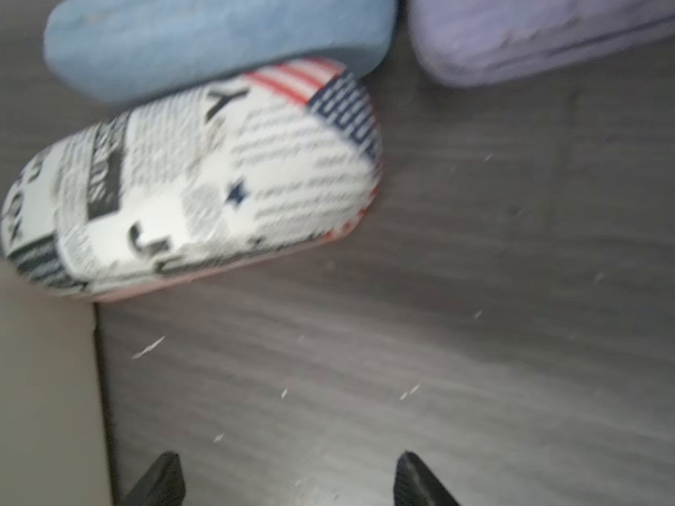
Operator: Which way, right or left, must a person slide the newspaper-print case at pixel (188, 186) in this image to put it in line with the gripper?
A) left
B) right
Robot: B) right
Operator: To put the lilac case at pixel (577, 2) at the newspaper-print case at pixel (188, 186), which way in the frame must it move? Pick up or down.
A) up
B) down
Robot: B) down
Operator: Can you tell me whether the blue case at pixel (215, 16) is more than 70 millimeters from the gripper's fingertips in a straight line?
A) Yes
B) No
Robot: A) Yes
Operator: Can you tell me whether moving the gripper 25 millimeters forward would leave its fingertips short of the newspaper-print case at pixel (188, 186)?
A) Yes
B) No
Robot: A) Yes
